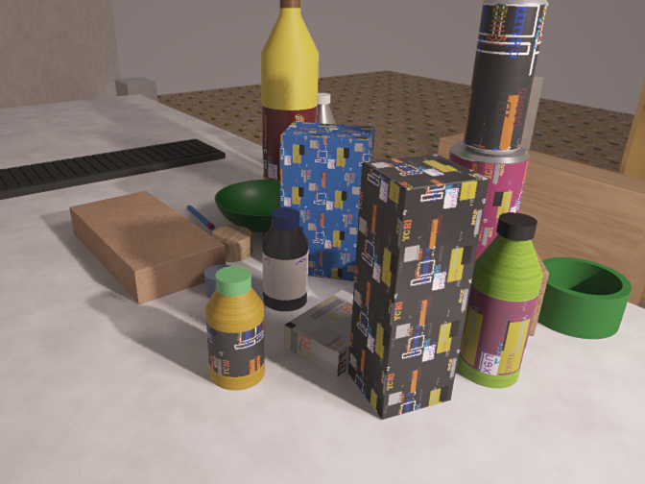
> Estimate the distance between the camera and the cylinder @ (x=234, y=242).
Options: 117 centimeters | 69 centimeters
69 centimeters
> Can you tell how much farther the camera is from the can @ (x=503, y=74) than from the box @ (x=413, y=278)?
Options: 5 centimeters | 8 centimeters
8 centimeters
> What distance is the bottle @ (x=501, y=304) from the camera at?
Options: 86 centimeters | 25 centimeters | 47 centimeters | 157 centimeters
47 centimeters
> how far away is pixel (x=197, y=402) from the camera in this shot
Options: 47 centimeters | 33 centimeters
47 centimeters
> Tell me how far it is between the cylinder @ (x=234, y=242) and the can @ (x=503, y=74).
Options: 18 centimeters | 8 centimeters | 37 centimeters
37 centimeters
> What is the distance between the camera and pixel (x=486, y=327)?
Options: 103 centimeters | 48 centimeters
48 centimeters
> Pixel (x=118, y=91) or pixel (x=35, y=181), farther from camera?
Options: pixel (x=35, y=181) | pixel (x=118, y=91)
pixel (x=118, y=91)
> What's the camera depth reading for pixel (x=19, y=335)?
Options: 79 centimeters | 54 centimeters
54 centimeters
